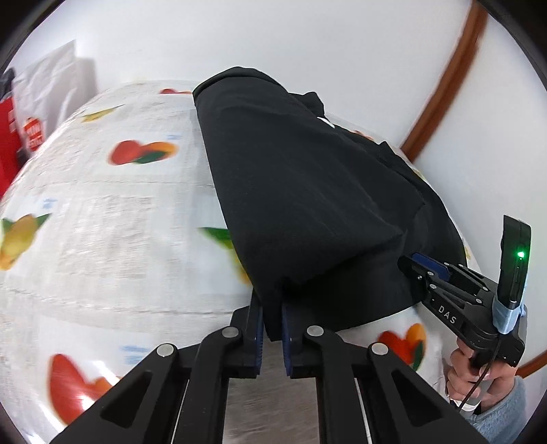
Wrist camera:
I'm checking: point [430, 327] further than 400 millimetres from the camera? Nope.
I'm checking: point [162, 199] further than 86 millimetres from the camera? Yep.
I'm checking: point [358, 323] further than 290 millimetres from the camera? Nope.
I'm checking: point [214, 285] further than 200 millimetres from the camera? Nope.
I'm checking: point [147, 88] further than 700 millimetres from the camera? Nope.
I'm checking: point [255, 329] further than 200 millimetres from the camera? Nope.
